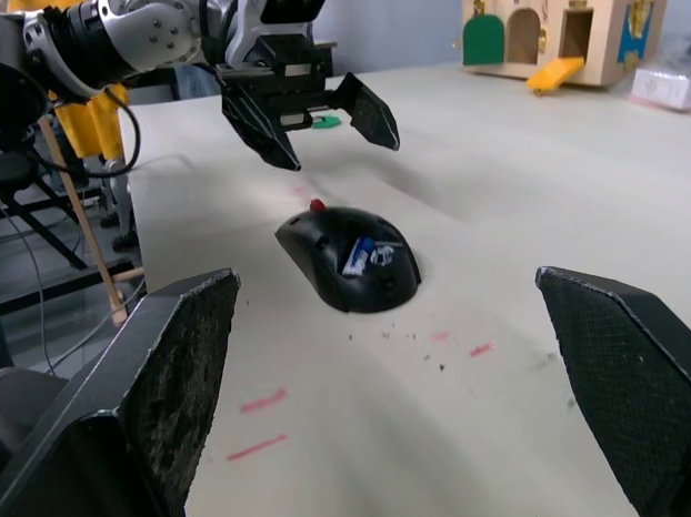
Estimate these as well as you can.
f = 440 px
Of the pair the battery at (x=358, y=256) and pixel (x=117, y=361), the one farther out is the battery at (x=358, y=256).
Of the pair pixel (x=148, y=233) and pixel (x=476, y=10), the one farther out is pixel (x=476, y=10).
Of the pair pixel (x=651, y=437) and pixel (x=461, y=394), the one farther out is pixel (x=461, y=394).
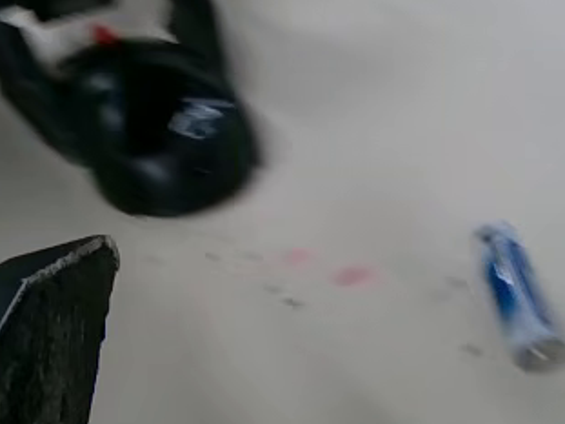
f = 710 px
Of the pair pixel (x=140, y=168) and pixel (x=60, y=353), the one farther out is pixel (x=140, y=168).
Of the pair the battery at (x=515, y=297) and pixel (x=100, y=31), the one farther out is pixel (x=100, y=31).
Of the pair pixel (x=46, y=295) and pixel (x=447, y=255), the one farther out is pixel (x=447, y=255).
